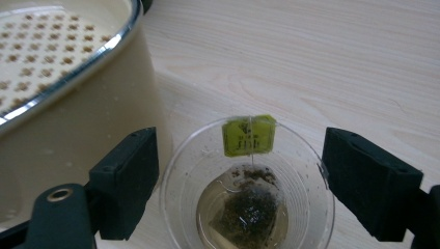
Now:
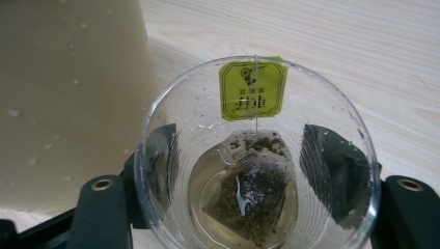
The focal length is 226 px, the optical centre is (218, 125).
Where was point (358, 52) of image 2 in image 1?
[342, 79]
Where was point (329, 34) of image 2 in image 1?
[316, 63]
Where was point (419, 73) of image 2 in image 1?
[396, 97]
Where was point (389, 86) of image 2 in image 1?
[369, 110]
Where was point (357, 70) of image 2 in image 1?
[341, 96]
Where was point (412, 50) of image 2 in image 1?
[390, 75]
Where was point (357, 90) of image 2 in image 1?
[340, 115]
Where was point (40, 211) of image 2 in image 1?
hidden
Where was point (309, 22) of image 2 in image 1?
[298, 52]
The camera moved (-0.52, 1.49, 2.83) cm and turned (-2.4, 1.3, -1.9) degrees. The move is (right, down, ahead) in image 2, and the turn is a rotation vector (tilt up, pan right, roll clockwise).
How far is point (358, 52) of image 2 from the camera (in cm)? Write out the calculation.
Same point in image 1: (342, 79)
Lens distortion: small
With the camera's turn undone = (342, 79) rotated by (2.4, -1.3, 1.9) degrees = (338, 74)
Disparity in y = 74 − 52 = 22 px
Pixels from centre = 74 − 125 = -51 px
Depth = (focal length × move down − pixels from centre × move ahead) ÷ disparity = (226 × 1.49 − (-51) × 2.83) ÷ 22 = (336.74 − (-144.33)) ÷ 22 = 481.07 ÷ 22 = 21.9 cm
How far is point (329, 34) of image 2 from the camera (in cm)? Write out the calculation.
Same point in image 1: (316, 63)
Lens distortion: small
With the camera's turn undone = (316, 63) rotated by (2.4, -1.3, 1.9) degrees = (313, 57)
Disparity in y = 57 − 34 = 23 px
Pixels from centre = 57 − 125 = -68 px
Depth = (focal length × move down − pixels from centre × move ahead) ÷ disparity = (226 × 1.49 − (-68) × 2.83) ÷ 23 = (336.74 − (-192.44)) ÷ 23 = 529.18 ÷ 23 = 23.0 cm
